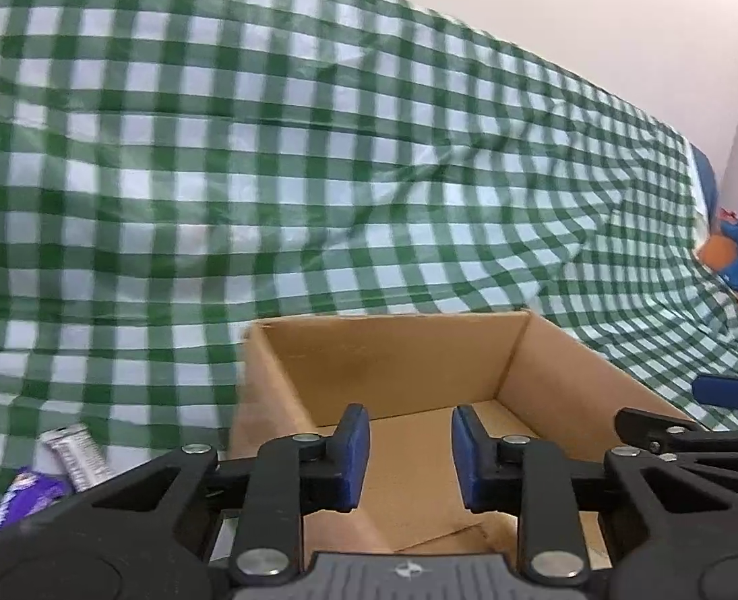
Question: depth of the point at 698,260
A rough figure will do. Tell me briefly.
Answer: Estimated at 112 centimetres.

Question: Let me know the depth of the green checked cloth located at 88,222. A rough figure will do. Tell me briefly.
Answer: Looks like 43 centimetres.

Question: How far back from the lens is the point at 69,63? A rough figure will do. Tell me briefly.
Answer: About 41 centimetres from the camera.

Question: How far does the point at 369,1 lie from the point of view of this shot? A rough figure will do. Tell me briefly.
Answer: Approximately 59 centimetres.

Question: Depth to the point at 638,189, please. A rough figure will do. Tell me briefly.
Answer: About 99 centimetres.

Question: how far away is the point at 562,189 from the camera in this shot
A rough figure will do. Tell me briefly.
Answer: 80 centimetres.

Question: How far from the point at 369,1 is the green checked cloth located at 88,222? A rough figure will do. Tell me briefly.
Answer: Around 45 centimetres.

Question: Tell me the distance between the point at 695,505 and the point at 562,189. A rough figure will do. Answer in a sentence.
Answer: I get 81 centimetres.

